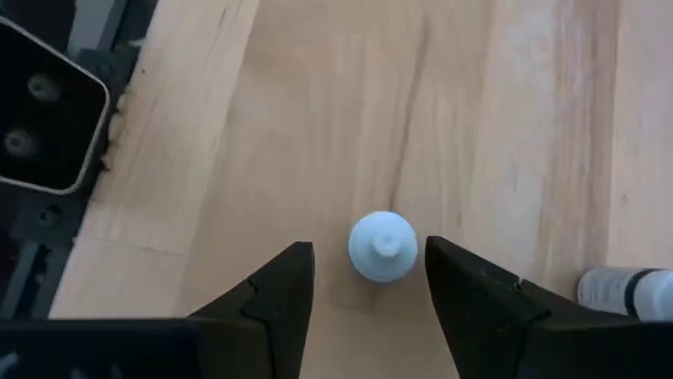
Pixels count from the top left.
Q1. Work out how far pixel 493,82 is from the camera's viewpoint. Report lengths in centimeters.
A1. 12.4

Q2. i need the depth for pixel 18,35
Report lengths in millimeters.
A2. 102

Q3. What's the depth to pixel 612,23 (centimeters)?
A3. 12.9

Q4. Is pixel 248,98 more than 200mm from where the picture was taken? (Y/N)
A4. N

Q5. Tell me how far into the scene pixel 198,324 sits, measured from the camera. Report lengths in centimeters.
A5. 3.5

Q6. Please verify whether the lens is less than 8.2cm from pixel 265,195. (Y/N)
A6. N

